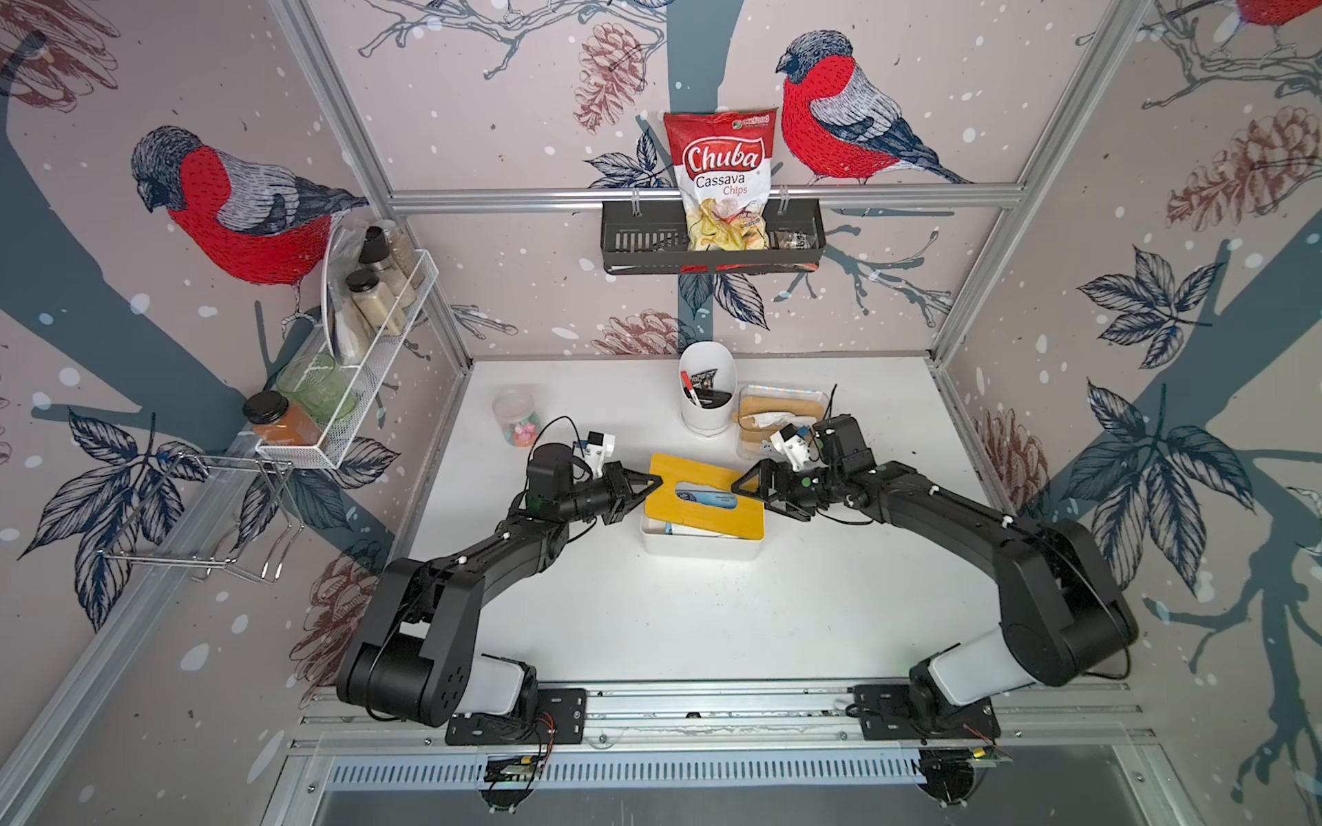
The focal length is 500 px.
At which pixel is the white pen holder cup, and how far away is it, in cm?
(707, 369), 105.3 cm
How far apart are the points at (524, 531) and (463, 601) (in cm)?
20.4
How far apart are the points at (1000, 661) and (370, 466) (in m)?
1.005
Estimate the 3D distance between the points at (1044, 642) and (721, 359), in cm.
68.0
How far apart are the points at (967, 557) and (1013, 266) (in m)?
0.771
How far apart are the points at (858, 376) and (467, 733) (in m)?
1.037
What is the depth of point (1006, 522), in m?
0.512
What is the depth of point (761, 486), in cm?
77.3
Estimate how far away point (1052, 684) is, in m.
0.450
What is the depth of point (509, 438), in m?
1.066
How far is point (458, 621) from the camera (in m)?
0.445
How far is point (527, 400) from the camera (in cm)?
102.3
